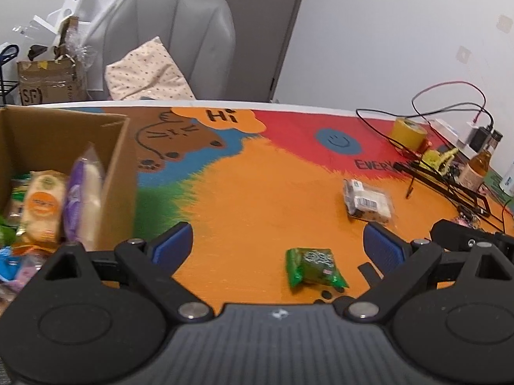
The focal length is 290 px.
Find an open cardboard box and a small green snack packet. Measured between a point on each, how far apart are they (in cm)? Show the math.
Open cardboard box: pixel (119, 165), depth ≈ 20.7 cm
Small green snack packet: pixel (314, 265), depth ≈ 25.7 cm
Gap across the image ≈ 18.6 cm
Depth gap = 25.7 − 20.7 = 5.0 cm
Distance = √(gap across the image² + depth gap²) = √(18.6² + 5.0²) = 19.3 cm
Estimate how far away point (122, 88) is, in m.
0.86
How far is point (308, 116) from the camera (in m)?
0.62
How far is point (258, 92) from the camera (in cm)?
224.6
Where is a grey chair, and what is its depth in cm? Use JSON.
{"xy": [173, 39], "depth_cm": 97.4}
